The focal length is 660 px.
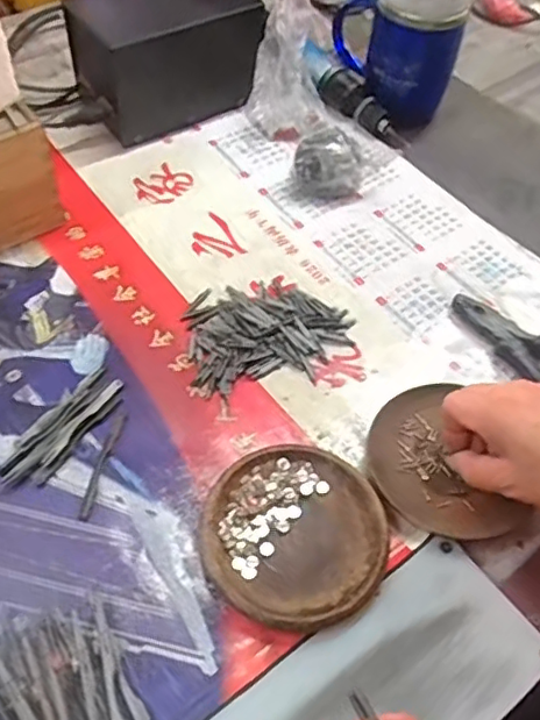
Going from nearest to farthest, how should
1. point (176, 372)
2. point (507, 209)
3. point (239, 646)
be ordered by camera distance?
point (239, 646)
point (176, 372)
point (507, 209)

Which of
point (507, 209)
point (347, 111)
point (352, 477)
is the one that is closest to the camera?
point (352, 477)

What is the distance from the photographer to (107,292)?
1.751ft

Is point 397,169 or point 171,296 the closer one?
point 171,296

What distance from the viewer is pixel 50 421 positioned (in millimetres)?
460

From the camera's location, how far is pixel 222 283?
21.55 inches

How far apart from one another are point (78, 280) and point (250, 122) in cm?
25.3

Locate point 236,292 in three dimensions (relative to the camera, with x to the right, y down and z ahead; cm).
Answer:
(-2.7, -5.5, 53.9)

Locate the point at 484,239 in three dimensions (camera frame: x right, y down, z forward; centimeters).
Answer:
(19.0, -10.7, 58.4)

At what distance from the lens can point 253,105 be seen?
65.7 cm

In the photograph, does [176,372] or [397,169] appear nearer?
[176,372]

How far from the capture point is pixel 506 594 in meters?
0.395

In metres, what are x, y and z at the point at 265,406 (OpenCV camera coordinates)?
(-0.003, 0.033, 0.474)

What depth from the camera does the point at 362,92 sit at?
0.677m

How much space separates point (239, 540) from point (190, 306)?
0.667 ft

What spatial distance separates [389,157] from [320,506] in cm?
37.7

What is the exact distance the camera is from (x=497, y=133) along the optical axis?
2.303 feet

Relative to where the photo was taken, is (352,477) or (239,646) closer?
(239,646)

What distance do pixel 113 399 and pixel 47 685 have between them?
0.187 meters

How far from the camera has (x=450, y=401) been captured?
0.425 metres

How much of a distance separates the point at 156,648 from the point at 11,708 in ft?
0.254

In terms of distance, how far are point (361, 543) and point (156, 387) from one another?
18.2 centimetres

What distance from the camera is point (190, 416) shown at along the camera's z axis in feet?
1.538
